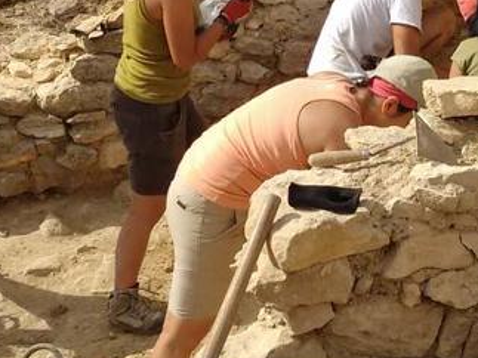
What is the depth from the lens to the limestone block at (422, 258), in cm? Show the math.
Edge pixels: (381, 271), (473, 255)
Actual size parallel to the image plane ≈ 32.8 cm
Size in the image = √((473 − 381)² + (271 − 255)²) = 93 px
Focal length ≈ 1070 px
Depth = focal length × actual size / size in the image = 1070 × 32.8 / 93 = 377.4 cm
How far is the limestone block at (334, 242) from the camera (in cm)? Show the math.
Edge pixels: (267, 251), (378, 221)
Actual size parallel to the image plane ≈ 38.4 cm
Size in the image = √((378 − 267)² + (251 − 221)²) = 115 px
Depth = focal length × actual size / size in the image = 1070 × 38.4 / 115 = 357.3 cm
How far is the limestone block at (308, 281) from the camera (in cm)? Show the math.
Edge pixels: (253, 296), (355, 277)
Actual size parallel to the image plane ≈ 35.1 cm
Size in the image = √((355 − 253)² + (296 − 277)²) = 104 px
Depth = focal length × actual size / size in the image = 1070 × 35.1 / 104 = 361.1 cm
